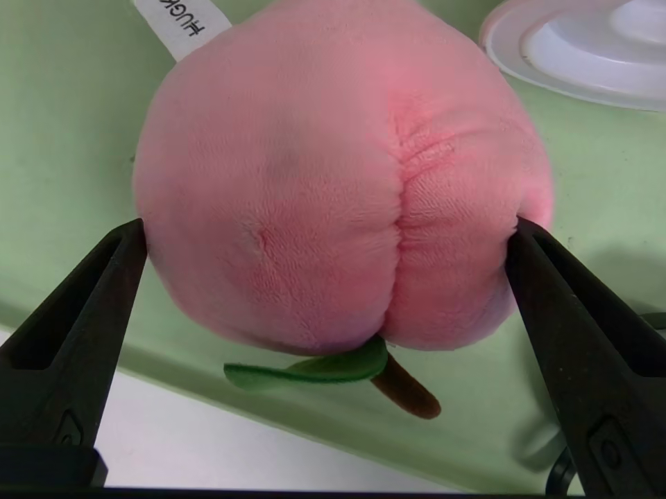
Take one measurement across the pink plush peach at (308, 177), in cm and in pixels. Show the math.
True size ≈ 9.9 cm
Opposite edges: (133, 177), (551, 177)
Apparent size = 551 - 133 = 418 px
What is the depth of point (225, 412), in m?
0.21
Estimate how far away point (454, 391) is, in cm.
19.5
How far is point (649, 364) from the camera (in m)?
0.08
